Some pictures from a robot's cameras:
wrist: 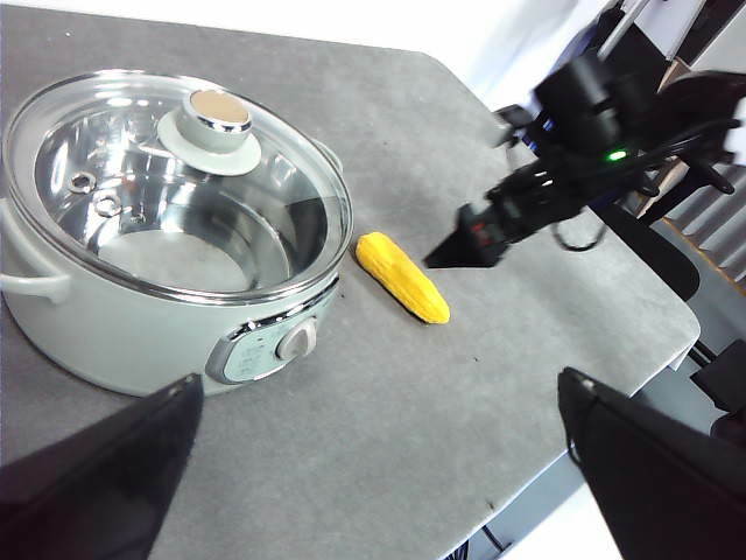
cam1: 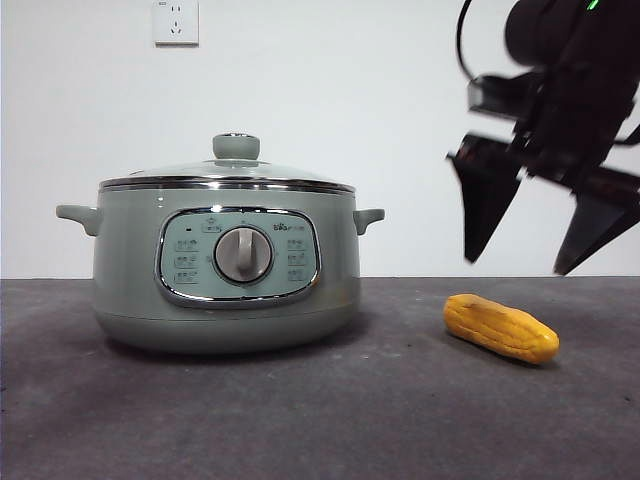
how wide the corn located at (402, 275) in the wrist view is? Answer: The corn located at (402, 275) in the wrist view: about 45 mm.
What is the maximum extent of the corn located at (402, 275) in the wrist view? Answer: close to 138 mm
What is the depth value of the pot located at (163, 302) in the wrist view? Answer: 310 mm or so.
